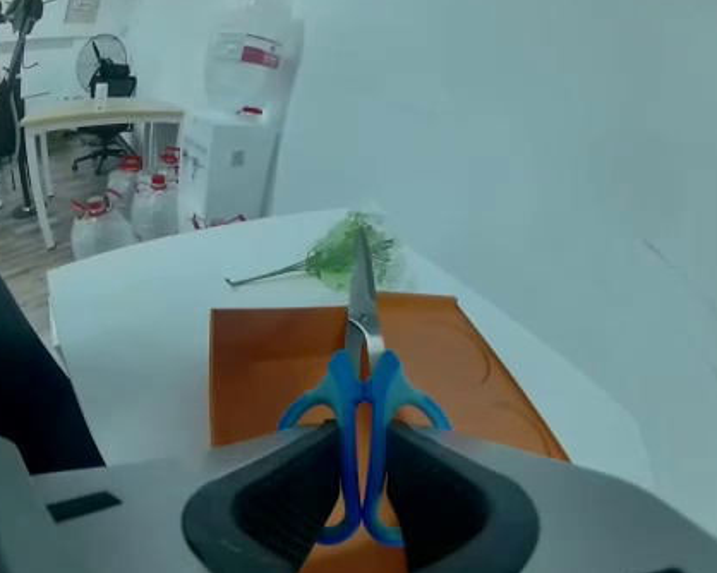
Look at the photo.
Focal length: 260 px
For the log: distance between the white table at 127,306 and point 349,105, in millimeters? Around 806mm, point to point.
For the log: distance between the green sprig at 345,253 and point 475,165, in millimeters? Around 471mm, point to point.
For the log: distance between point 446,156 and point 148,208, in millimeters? Around 1036mm, point to point.
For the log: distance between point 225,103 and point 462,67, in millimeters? Around 708mm, point to point.
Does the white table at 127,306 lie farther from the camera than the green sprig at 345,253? No.
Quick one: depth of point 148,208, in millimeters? About 800mm from the camera.
